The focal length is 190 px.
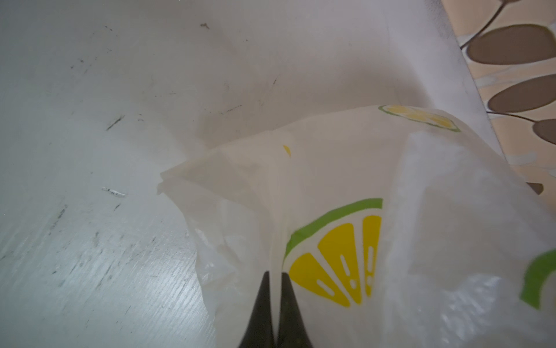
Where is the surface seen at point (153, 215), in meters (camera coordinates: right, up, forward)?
(-0.096, -0.029, 0.149)

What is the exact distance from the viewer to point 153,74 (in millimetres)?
138

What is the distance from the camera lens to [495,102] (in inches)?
14.63

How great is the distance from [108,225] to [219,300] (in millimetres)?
108

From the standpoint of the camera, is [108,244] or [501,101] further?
[501,101]

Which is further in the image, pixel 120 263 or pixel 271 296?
pixel 120 263

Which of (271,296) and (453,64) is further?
(453,64)

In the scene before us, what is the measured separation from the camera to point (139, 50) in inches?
5.22

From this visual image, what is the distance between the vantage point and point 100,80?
0.126 meters

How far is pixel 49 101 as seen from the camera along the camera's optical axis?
0.117 m

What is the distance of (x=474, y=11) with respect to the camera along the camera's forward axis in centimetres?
28.0

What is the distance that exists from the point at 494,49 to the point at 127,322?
0.564 metres

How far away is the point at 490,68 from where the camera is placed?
1.079 ft

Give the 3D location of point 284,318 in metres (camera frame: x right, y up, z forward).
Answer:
(0.002, -0.046, 0.066)

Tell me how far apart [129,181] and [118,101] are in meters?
0.052

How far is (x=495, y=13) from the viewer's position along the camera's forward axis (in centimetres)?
27.0

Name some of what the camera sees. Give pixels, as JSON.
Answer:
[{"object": "bag", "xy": [331, 168]}]
